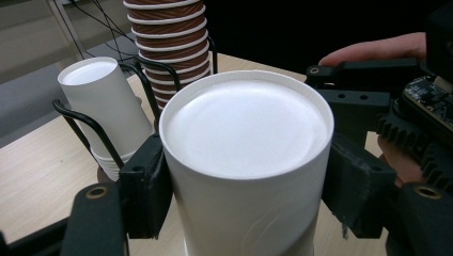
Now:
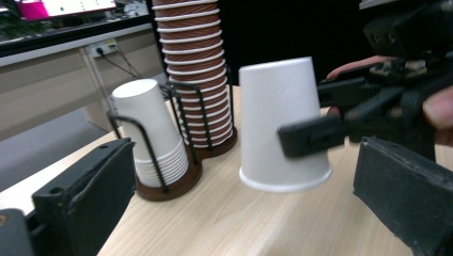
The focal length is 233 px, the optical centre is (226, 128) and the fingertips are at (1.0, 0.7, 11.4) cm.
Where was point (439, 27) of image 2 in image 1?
out of view
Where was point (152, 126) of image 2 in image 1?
[112, 120]
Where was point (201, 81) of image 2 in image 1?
[177, 60]
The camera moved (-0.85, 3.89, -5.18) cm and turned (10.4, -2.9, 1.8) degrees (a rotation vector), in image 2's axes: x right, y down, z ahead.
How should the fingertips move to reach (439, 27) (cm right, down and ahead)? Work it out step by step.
In image 1: out of view, so can't triangulate
Depth: about 15.2 cm
Right of the camera: about 14.0 cm
Down from the camera: about -6.7 cm
From the fingertips = (right, down, depth) - fingertips = (14.0, -6.7, 15.2) - (1.0, 0.7, 11.4) = (13.0, -7.4, 3.8) cm
Between the fingers? no
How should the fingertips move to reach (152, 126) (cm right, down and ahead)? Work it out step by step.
In image 1: (112, 120)
Lens distortion: small
Corrected for the turn = (112, 120) rotated by (-10.4, 2.9, -1.8) degrees = (126, 166)
Parallax in y = 166 - 126 = 40 px
Pixels from centre = 166 - 128 = 38 px
Depth = (focal length * move down - pixels from centre * move ahead) / parallax = (233 * 3.89 - 38 * (-5.18)) / 40 = (906.37 - (-196.84)) / 40 = 1103.21 / 40 = 27.6 cm
Right of the camera = (x - centre x) * depth / focal length = (152 - 226) * 27.6 / 233 = -8.8 cm
Down from the camera = (y - centre y) * depth / focal length = (126 - 128) * 27.6 / 233 = -0.2 cm
From the fingertips = (right, down, depth) - fingertips = (-8.8, -0.2, 27.6) - (1.0, 0.7, 11.4) = (-9.8, -0.9, 16.2) cm
Between the fingers? no
